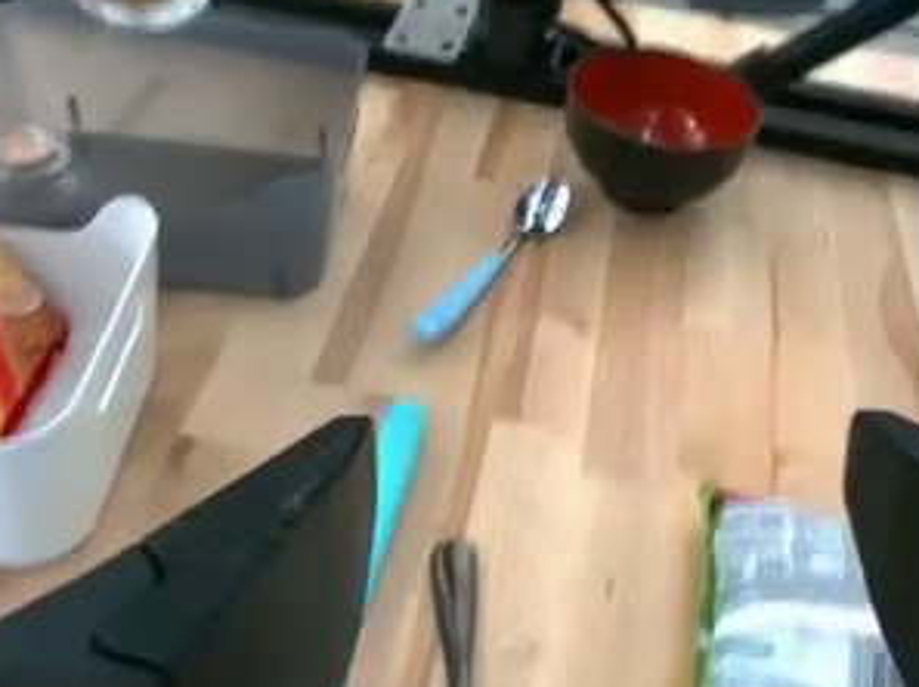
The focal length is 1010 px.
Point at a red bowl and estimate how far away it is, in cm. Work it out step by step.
Location: (663, 112)
Edges: (567, 131), (756, 131)
Apparent span = 756 - 567 = 189 px
Physical span ≈ 11.1 cm
Depth = focal length * physical span / apparent span = 1010 * 11.1 / 189 = 59.3 cm
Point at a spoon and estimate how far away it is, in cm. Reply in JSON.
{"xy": [539, 211], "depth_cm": 57.3}
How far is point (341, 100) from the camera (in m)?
0.561
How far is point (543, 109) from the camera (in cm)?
67.4
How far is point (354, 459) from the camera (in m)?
0.094
